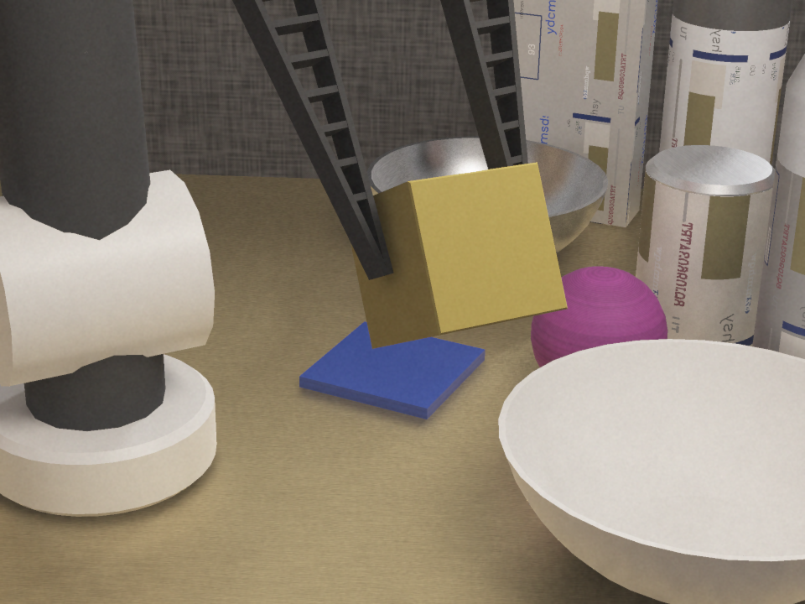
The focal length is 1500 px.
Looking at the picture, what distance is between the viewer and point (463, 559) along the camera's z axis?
684mm

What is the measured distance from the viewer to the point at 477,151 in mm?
1054

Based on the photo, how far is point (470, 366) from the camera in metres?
0.84

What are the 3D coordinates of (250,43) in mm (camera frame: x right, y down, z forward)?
(-141, -239, 1387)

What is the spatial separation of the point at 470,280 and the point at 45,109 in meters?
0.35

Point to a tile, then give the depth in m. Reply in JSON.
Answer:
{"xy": [393, 372], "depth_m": 0.833}

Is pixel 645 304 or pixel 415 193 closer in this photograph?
pixel 415 193

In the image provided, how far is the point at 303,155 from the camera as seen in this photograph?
1431 mm

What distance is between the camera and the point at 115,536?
697 mm

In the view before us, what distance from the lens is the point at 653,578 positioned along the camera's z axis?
607mm

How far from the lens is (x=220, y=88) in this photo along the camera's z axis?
1406 mm

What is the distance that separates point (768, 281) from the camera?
753 millimetres

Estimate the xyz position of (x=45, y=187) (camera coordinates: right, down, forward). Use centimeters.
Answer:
(-15.9, -5.1, 66.9)

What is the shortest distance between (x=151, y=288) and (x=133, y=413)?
70 mm

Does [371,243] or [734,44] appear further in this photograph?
[734,44]

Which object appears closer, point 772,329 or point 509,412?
point 509,412

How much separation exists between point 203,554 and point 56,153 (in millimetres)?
192

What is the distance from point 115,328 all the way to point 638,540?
0.844 ft

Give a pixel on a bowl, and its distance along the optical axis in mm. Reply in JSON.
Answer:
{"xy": [669, 466], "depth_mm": 741}
